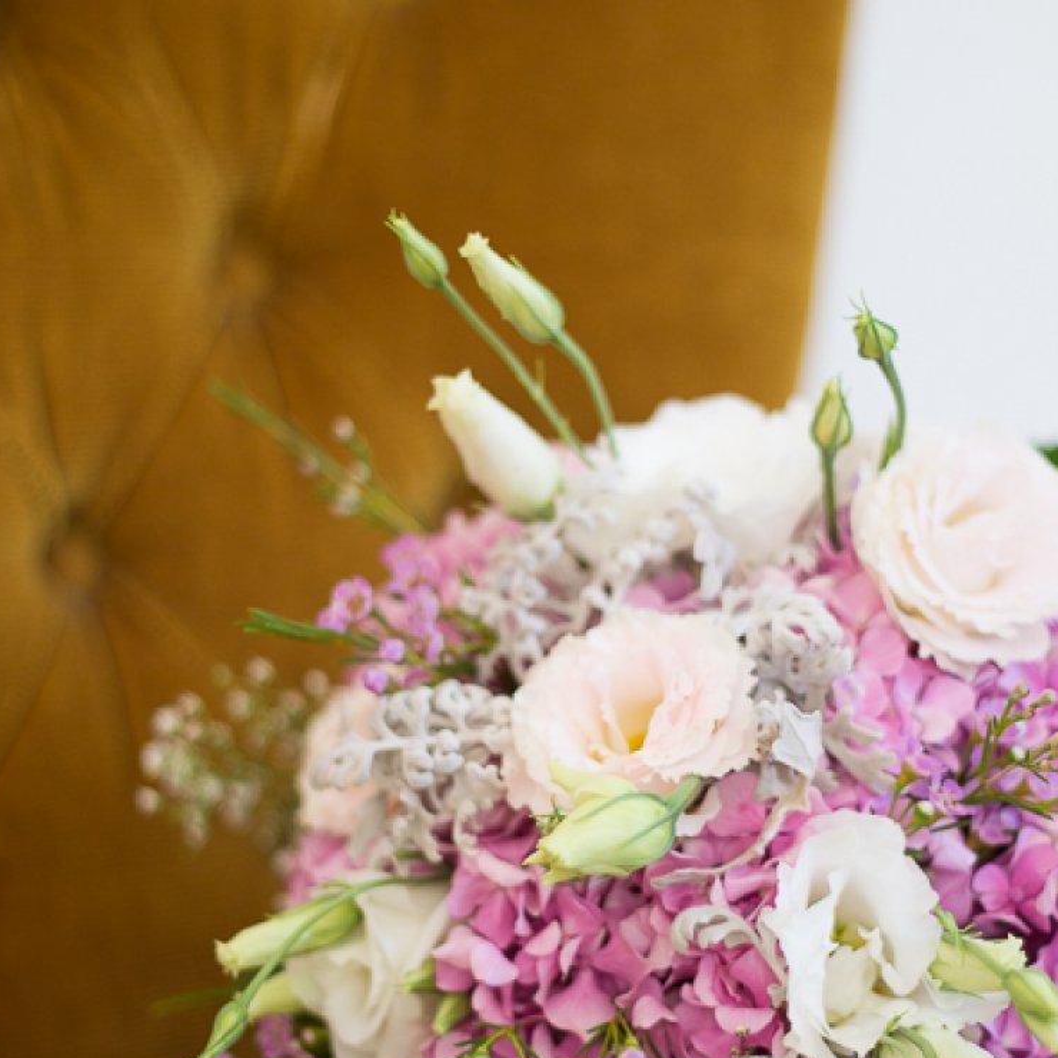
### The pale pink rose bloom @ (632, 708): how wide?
6.0 cm

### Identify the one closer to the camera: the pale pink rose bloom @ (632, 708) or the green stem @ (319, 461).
The pale pink rose bloom

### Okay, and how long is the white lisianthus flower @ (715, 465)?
6.1 cm

